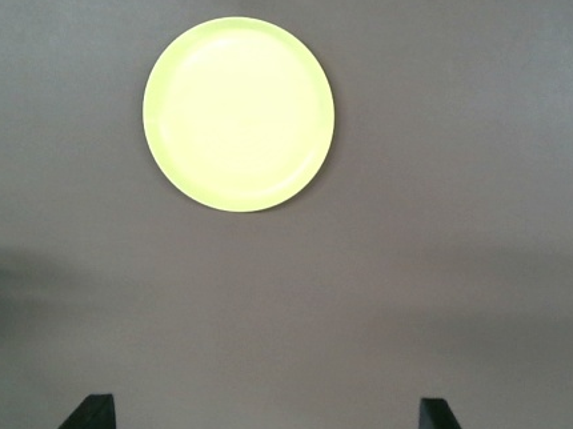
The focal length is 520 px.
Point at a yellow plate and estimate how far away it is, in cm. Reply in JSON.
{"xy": [239, 115], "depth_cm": 50.8}
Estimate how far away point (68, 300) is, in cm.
55.9
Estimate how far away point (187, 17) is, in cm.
49.6
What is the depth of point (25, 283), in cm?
55.5
